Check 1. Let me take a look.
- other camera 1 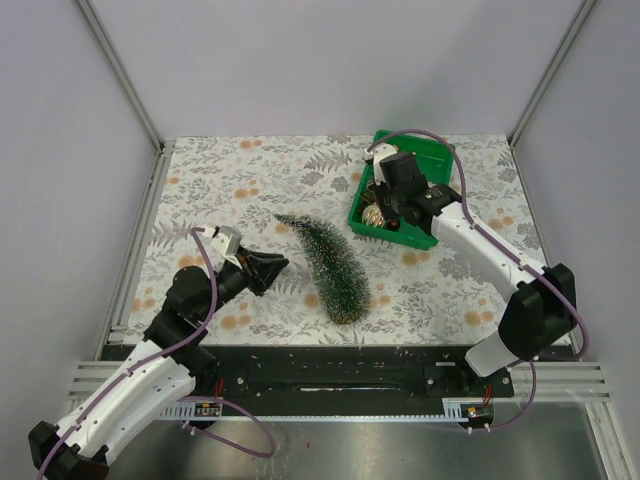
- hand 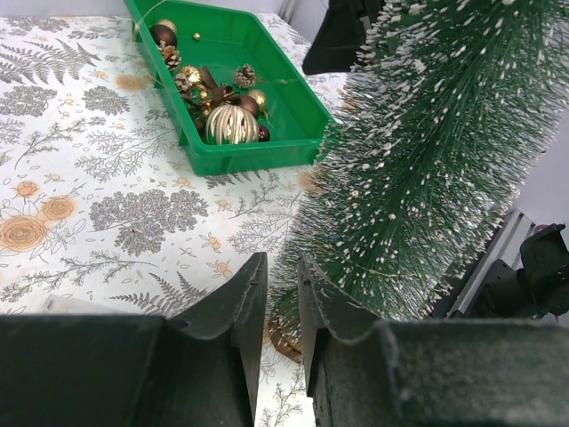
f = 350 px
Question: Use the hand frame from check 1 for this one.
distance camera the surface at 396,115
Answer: 0.142 meters

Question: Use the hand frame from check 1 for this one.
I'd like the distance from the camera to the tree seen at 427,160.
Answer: 0.152 meters

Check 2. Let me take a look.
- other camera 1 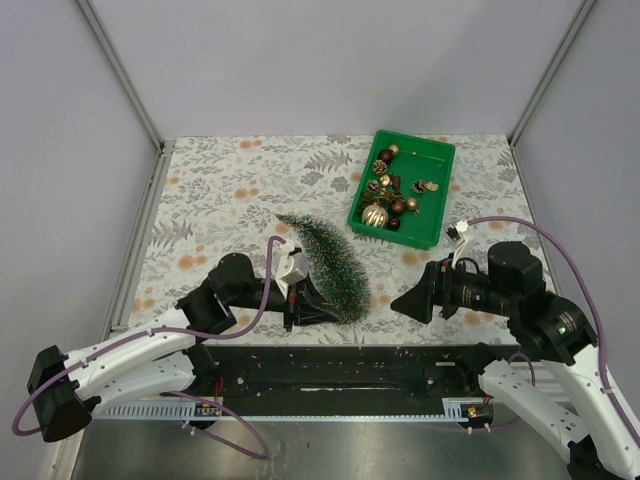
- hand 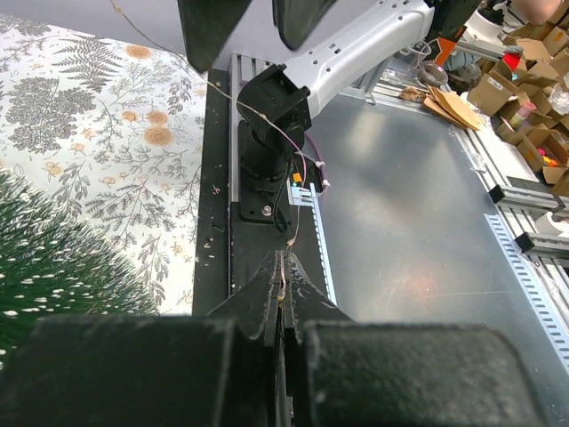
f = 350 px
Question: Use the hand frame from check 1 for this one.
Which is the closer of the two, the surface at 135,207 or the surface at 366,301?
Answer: the surface at 366,301

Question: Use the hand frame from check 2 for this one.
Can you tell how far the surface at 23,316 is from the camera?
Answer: 0.320 meters

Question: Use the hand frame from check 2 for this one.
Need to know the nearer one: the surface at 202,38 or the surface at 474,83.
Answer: the surface at 202,38

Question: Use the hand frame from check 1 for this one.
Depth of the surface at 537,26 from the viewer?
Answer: 0.124 meters

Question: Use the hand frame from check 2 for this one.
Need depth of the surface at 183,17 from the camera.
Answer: 0.204 meters

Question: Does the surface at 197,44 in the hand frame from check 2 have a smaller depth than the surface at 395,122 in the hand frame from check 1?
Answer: no

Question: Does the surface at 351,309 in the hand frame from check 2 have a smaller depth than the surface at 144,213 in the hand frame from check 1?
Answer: yes

